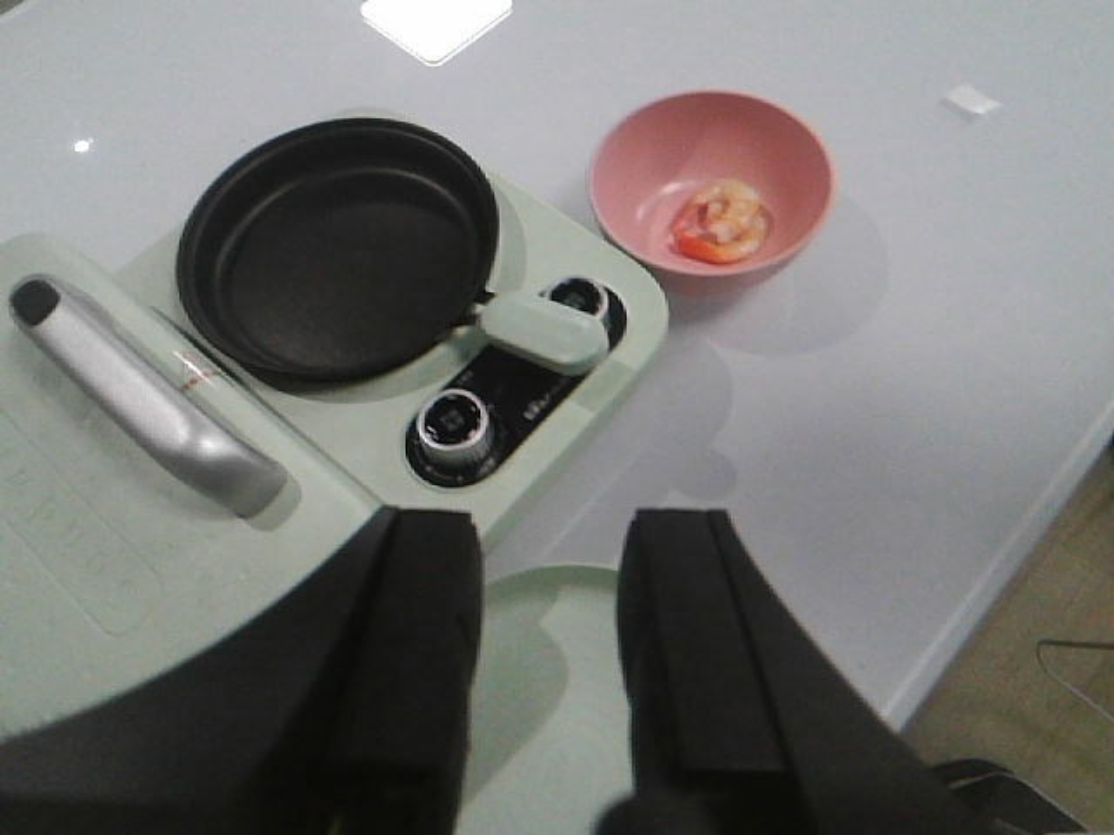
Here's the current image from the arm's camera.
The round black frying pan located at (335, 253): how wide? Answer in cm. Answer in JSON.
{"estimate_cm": 16.6}

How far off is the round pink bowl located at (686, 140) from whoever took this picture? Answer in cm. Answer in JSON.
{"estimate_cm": 52.4}

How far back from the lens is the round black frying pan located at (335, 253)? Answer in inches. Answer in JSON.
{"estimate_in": 18.3}

